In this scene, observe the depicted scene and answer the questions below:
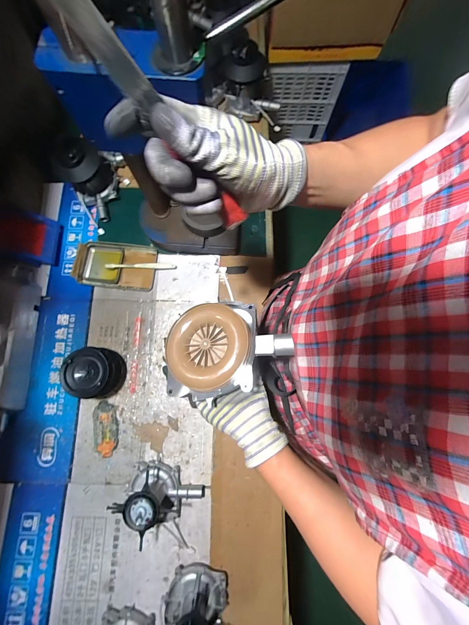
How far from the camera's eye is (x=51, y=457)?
0.568 metres

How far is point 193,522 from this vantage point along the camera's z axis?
546 millimetres

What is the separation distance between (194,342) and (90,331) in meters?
0.456

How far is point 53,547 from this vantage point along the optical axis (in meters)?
0.532

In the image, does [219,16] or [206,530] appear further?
[219,16]

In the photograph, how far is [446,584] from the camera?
0.124 metres

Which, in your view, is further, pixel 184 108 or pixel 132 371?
pixel 132 371

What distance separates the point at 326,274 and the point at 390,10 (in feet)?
3.659

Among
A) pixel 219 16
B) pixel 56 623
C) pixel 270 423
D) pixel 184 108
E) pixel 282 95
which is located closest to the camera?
pixel 184 108

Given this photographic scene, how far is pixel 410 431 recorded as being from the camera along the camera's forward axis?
0.133 metres

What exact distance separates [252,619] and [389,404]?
67.6cm

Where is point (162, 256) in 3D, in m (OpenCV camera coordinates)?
(-0.189, -0.144, 0.657)

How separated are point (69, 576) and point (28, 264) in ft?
2.331

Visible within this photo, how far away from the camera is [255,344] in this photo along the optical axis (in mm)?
279

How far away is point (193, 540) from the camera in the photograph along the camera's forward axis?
0.536 metres

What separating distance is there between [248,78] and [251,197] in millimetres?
607

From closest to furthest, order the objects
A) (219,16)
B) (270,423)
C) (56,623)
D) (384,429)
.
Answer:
(384,429) < (270,423) < (56,623) < (219,16)

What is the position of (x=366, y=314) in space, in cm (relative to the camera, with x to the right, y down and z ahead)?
(9.0, 0.1, 17.4)

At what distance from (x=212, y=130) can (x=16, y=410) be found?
0.701 metres

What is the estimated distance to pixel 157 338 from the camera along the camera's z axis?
0.623 meters

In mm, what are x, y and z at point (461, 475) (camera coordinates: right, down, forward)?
(99, 72, 112)

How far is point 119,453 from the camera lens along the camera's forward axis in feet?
1.877

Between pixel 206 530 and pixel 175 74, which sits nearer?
pixel 175 74
